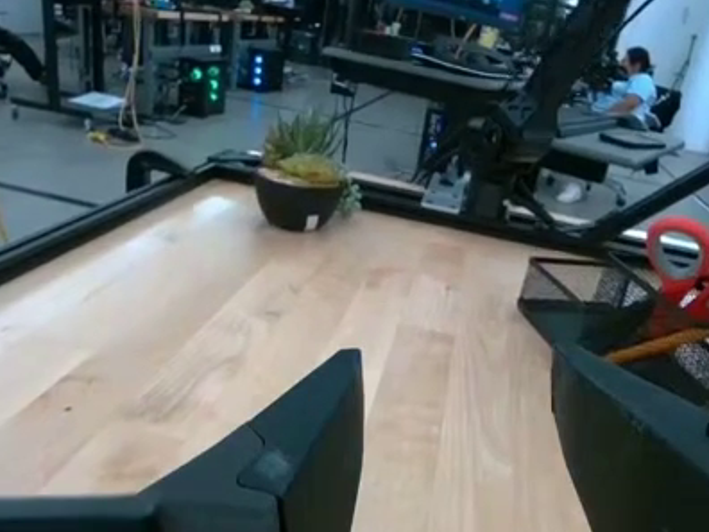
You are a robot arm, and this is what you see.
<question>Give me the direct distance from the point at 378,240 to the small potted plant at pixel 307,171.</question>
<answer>about 11.2 cm</answer>
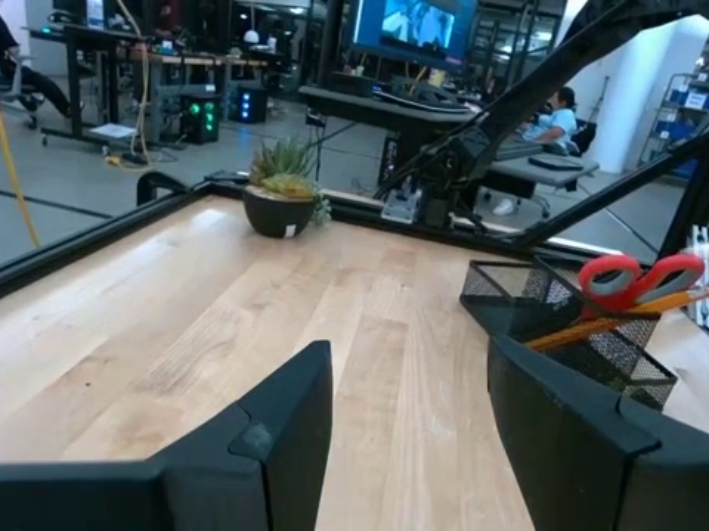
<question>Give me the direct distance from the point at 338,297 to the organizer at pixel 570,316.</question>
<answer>about 23.2 cm</answer>
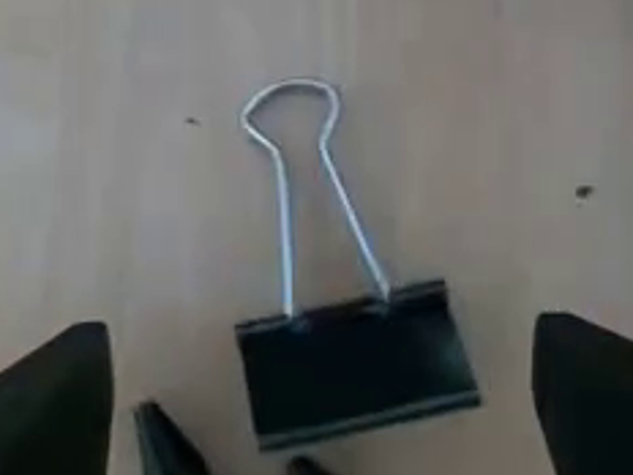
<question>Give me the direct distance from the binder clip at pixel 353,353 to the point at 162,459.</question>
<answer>about 3.4 cm</answer>
